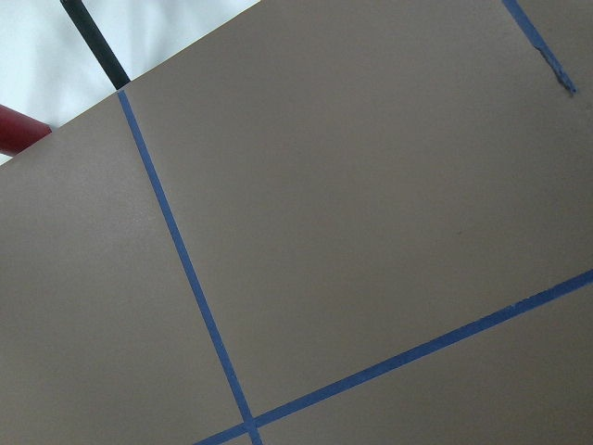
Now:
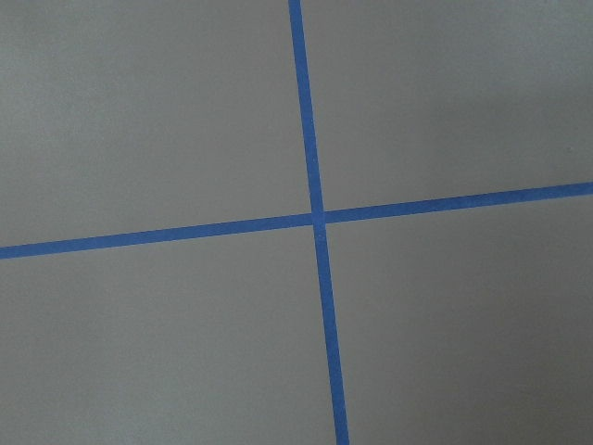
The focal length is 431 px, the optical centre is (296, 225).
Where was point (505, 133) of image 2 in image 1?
[375, 305]
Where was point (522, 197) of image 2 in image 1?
[408, 357]
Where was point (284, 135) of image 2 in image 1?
[208, 361]
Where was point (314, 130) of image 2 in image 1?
[228, 349]
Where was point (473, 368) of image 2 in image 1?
out of view
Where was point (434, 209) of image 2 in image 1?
[339, 389]
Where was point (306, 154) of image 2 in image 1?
[228, 371]
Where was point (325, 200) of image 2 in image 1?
[253, 406]
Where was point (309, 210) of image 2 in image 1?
[241, 421]
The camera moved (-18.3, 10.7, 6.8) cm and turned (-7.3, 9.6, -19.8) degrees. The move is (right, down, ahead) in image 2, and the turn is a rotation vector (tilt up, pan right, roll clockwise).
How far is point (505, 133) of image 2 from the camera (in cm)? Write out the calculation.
Same point in image 1: (375, 305)
Lens distortion: small
With the camera's turn undone = (375, 305) rotated by (7.3, -9.6, 19.8) degrees = (281, 259)
Disparity in x = 281 - 505 = -224 px
Pixels from centre = 281 - 296 = -15 px
Depth = (focal length × move right - pixels from centre × move ahead) / disparity = (431 × (-18.3) - (-15) × 6.8) / (-224) = (-7887.3 - (-102)) / (-224) = -7785.3 / (-224) = 34.8 cm
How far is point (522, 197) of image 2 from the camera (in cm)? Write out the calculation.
Same point in image 1: (408, 357)
Lens distortion: small
With the camera's turn undone = (408, 357) rotated by (7.3, -9.6, 19.8) degrees = (293, 314)
Disparity in x = 293 - 522 = -229 px
Pixels from centre = 293 - 296 = -3 px
Depth = (focal length × move right - pixels from centre × move ahead) / disparity = (431 × (-18.3) - (-3) × 6.8) / (-229) = (-7887.3 - (-20.4)) / (-229) = -7866.9 / (-229) = 34.4 cm
